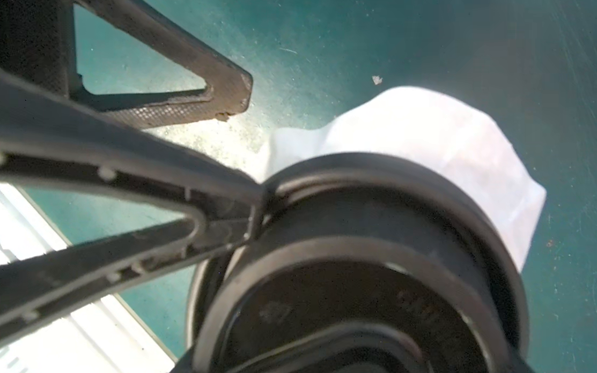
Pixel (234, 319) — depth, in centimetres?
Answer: 8.2 centimetres
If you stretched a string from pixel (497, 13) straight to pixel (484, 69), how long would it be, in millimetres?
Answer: 34 millimetres
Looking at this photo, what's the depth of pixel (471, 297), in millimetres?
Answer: 71 millimetres
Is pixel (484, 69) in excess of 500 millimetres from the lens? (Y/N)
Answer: N
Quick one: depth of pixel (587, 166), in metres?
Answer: 0.231 metres
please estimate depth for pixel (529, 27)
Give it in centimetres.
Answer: 21.7 centimetres
